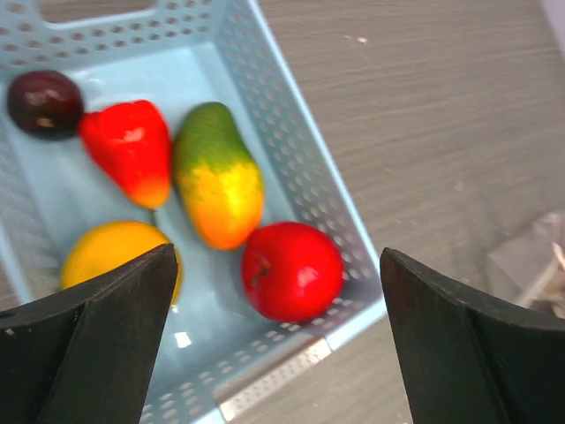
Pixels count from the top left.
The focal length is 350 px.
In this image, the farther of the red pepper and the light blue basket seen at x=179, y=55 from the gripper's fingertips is the light blue basket.
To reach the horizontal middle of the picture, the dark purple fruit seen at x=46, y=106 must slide right.
